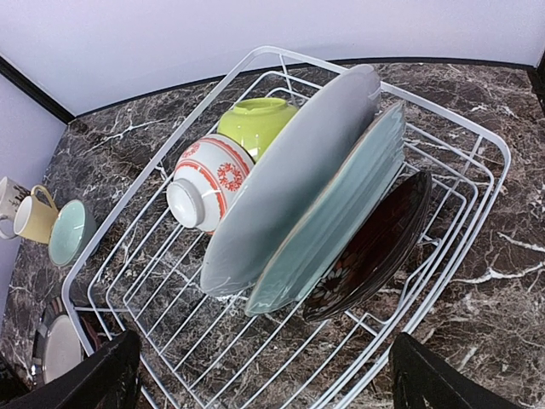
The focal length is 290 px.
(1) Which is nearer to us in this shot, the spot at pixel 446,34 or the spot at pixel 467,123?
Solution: spot at pixel 467,123
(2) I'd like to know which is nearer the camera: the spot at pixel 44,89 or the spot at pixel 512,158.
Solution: spot at pixel 512,158
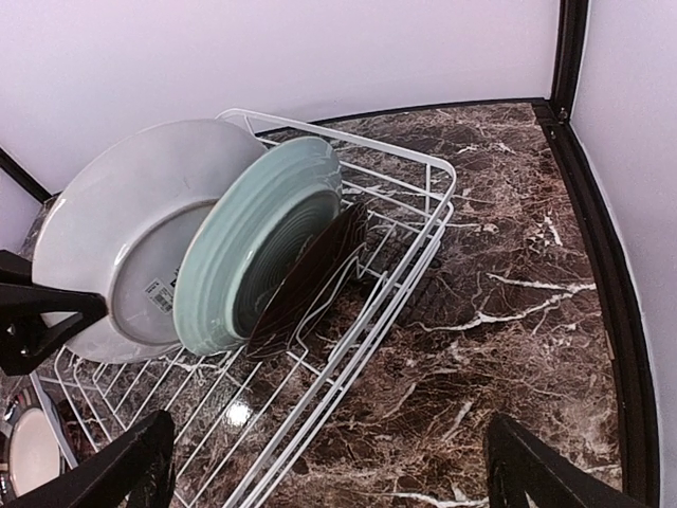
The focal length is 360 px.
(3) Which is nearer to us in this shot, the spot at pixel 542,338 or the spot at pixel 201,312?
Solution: spot at pixel 201,312
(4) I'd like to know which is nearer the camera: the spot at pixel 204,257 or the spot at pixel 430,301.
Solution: spot at pixel 204,257
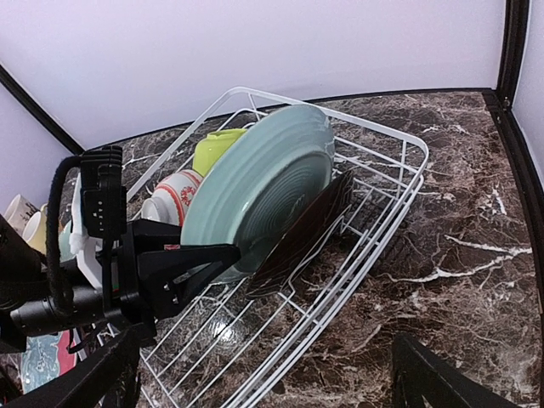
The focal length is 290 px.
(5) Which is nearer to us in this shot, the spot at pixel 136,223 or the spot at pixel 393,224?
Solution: spot at pixel 136,223
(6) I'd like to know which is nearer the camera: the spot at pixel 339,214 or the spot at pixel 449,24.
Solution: spot at pixel 339,214
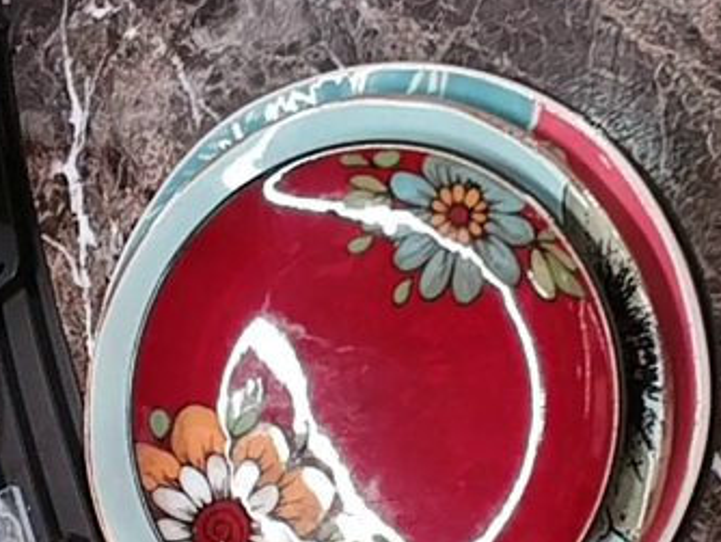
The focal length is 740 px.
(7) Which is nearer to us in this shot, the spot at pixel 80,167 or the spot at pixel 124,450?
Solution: spot at pixel 124,450
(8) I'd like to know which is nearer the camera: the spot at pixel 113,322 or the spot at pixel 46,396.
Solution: spot at pixel 113,322
